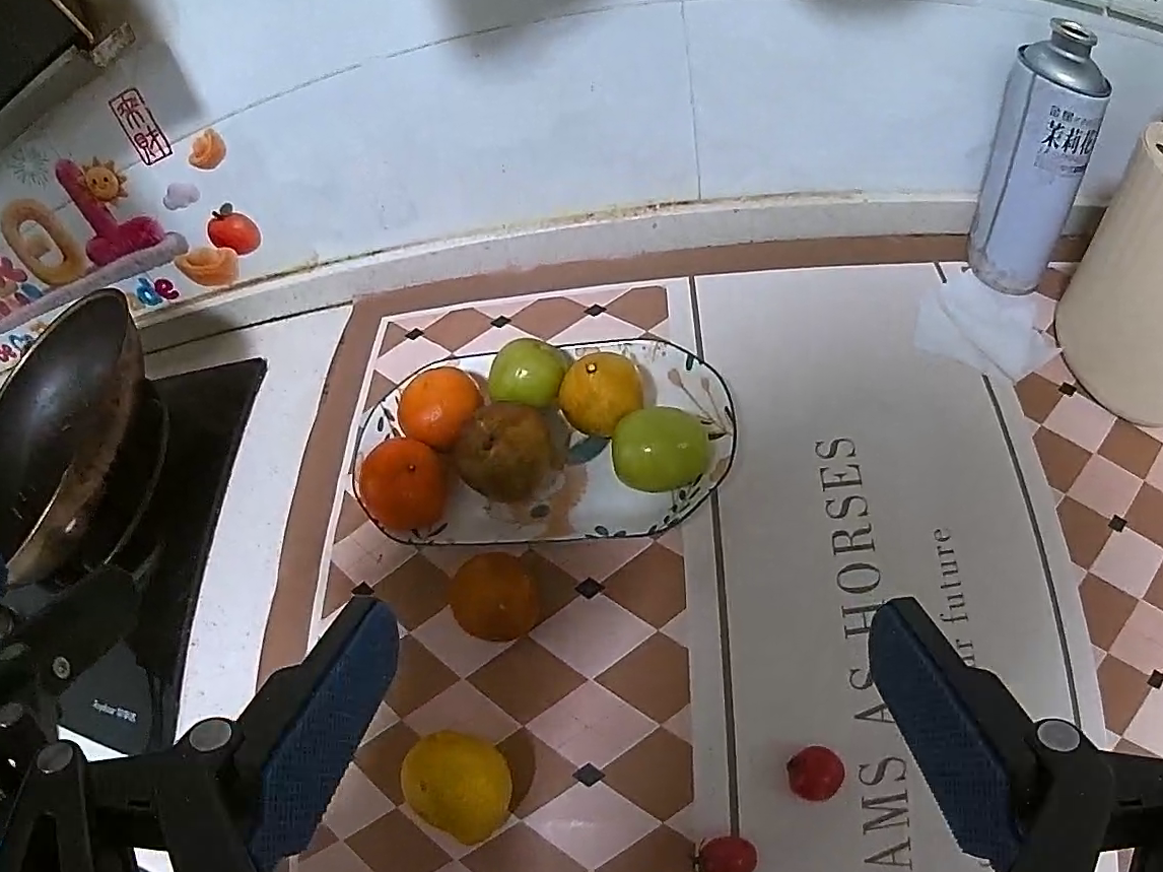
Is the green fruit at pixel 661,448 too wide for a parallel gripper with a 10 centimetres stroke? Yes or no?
no
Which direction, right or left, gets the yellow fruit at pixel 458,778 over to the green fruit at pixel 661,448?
right
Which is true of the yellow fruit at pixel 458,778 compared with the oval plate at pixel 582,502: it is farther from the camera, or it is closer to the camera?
closer
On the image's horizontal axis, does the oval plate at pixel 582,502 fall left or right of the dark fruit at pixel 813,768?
left
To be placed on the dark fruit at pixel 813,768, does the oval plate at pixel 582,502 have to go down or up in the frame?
down
